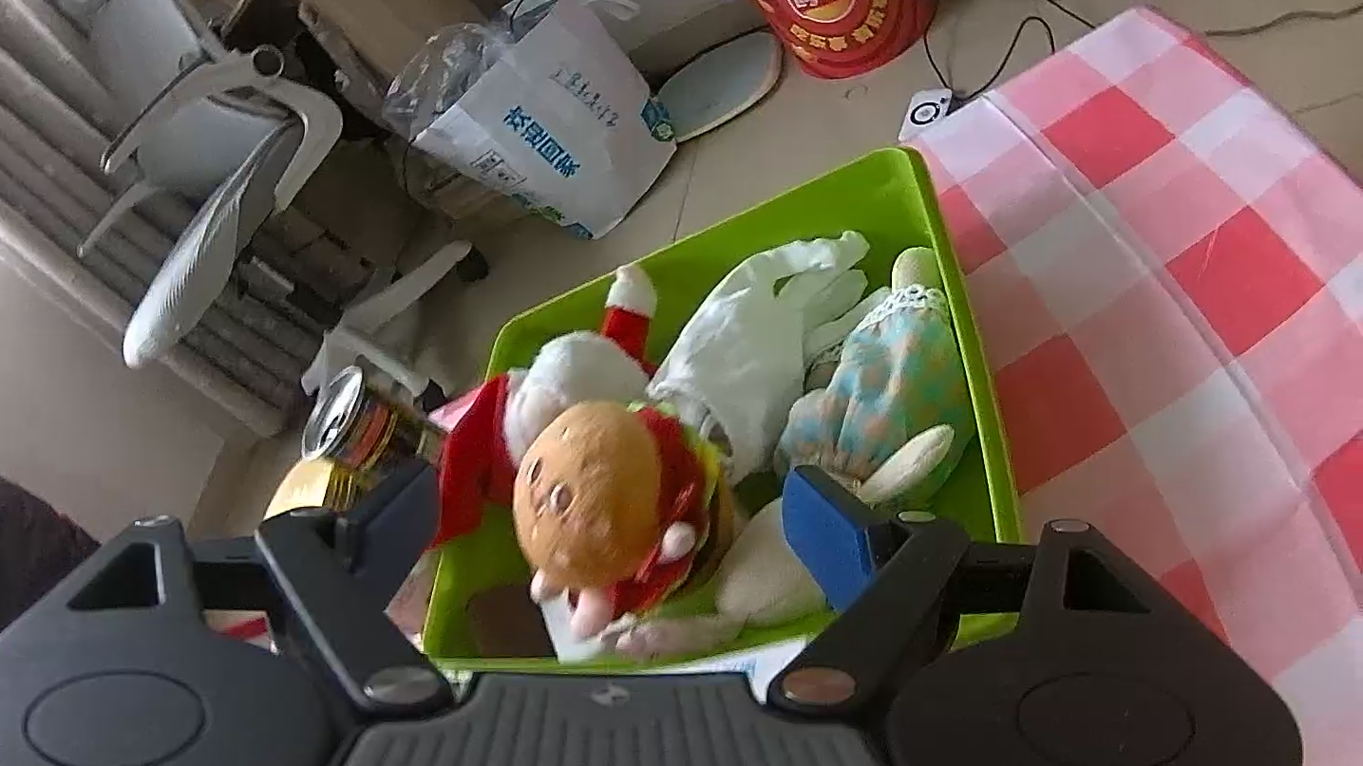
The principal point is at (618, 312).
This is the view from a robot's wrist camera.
Find the plush hamburger toy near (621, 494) in the camera frame (x right, y up, z forward) and report its coordinates in centimetres.
(0.4, -5.6, 21.3)
